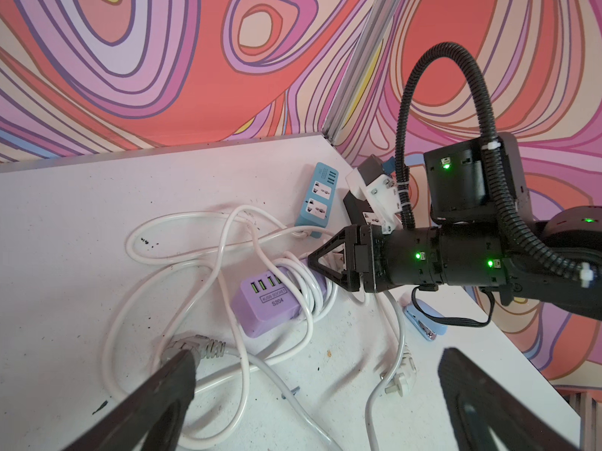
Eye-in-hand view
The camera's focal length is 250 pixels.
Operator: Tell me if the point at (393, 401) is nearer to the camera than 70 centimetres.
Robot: Yes.
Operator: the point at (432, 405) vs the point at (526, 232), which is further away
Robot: The point at (432, 405).
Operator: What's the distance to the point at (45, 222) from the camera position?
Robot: 30.5 centimetres.
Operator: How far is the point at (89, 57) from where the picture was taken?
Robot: 32.9 centimetres.
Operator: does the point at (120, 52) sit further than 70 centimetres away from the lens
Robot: No.
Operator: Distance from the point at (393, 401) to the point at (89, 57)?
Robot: 54.7 centimetres.
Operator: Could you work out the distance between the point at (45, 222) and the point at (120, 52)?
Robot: 21.9 centimetres.
